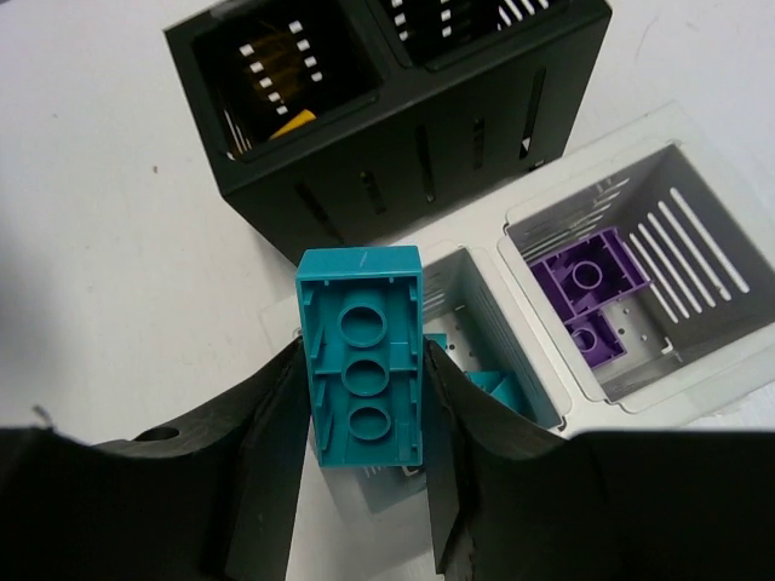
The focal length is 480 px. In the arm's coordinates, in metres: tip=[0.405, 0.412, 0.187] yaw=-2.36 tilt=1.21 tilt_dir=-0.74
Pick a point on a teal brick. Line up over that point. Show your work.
Teal brick: at (360, 327)
Spot straight below the gripper: (367, 350)
Gap right in the picture ≈ 0.001 m
Gap up in the picture ≈ 0.001 m
Picture right, in the arm's axes = (cos(yaw), sin(yaw)) = (cos(-2.36), sin(-2.36)) = (-0.710, -0.704)
Picture up, in the arm's axes = (-sin(yaw), cos(yaw)) = (0.704, -0.710)
Move = gap right × picture right + gap up × picture up = 0.001 × (-0.710, -0.704) + 0.001 × (0.704, -0.710) = (0.000, -0.001) m
Target = tip + move = (0.405, 0.412) + (0.000, -0.001) = (0.405, 0.411) m
Distance to move = √(0.000² + (-0.001)²) = 0.001 m
Lined up already (within 0.02 m)? 0.001 < 0.02, so yes
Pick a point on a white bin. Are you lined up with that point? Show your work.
White bin: at (715, 242)
Spot straight below the gripper: (367, 350)
Gap right in the picture ≈ 0.131 m
Gap up in the picture ≈ 0.049 m
Picture right, in the arm's axes = (cos(yaw), sin(yaw)) = (cos(-2.36), sin(-2.36)) = (-0.710, -0.704)
Picture up, in the arm's axes = (-sin(yaw), cos(yaw)) = (0.704, -0.710)
Move = gap right × picture right + gap up × picture up = 0.131 × (-0.710, -0.704) + 0.049 × (0.704, -0.710) = (-0.059, -0.127) m
Target = tip + move = (0.405, 0.412) + (-0.059, -0.127) = (0.346, 0.285) m
Distance to move = √((-0.059)² + (-0.127)²) = 0.140 m
Lined up (within 0.02 m)? 0.140 ≥ 0.02, so no
